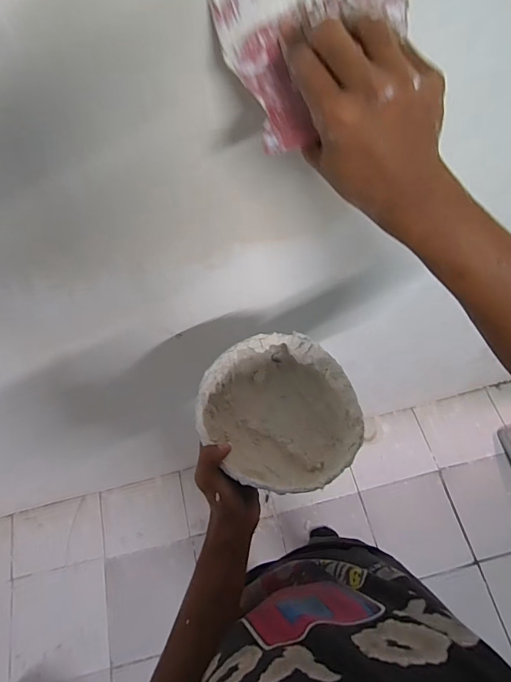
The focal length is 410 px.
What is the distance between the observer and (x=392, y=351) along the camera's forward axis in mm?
1446

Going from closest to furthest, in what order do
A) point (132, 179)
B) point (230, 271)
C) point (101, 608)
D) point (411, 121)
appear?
point (411, 121)
point (132, 179)
point (230, 271)
point (101, 608)

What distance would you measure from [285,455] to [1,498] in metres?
1.213

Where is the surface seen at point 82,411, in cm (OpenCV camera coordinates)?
(-55.1, 22.4, 129.2)

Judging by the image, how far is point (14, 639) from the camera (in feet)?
3.782

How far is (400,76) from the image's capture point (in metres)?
0.220

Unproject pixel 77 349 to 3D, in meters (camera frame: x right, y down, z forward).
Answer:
(-0.246, 0.011, 0.558)

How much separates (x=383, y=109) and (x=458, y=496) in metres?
1.406

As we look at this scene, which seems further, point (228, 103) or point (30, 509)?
point (30, 509)

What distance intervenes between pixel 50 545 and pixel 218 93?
1409mm

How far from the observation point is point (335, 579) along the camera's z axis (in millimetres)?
403

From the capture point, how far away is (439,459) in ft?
4.556

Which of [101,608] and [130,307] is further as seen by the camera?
[101,608]

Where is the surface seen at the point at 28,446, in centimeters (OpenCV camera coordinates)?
(-71.8, 33.5, 128.5)

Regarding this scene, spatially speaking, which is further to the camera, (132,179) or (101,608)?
(101,608)

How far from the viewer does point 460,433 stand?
4.612ft

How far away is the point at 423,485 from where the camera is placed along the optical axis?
1.340 metres

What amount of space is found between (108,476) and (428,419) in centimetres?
112.4

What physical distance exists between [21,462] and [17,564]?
11.97 inches

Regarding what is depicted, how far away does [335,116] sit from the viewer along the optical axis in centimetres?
23.1

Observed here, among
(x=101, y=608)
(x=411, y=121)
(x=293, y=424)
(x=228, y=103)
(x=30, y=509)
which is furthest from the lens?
(x=30, y=509)

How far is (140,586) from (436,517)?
947 millimetres

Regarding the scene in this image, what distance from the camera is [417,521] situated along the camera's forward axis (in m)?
1.290
